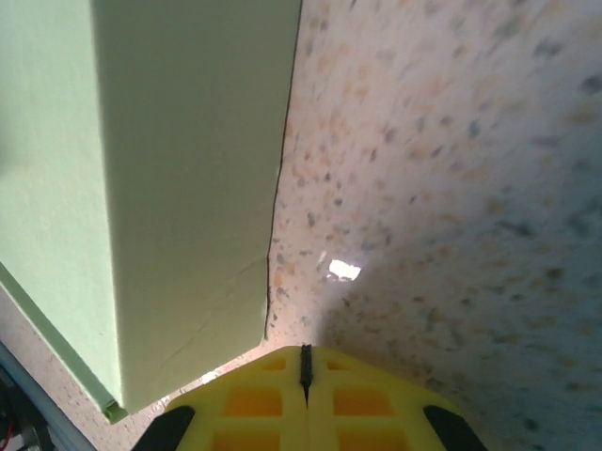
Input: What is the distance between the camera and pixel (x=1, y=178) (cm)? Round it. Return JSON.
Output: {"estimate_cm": 10}
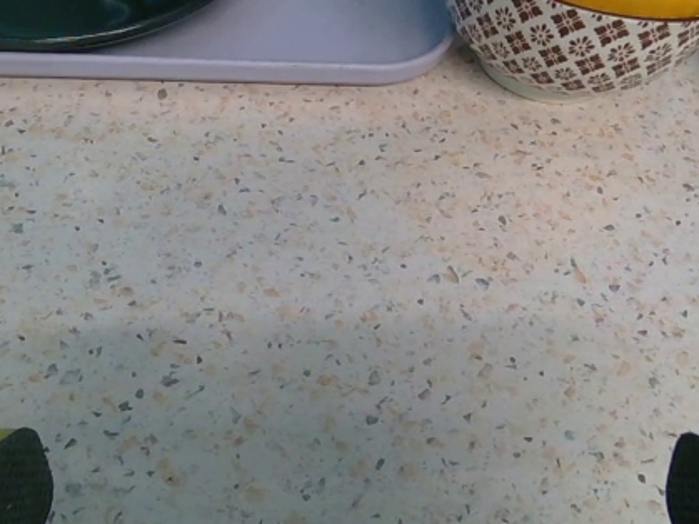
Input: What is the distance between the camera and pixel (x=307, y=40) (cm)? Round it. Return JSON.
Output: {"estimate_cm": 25}
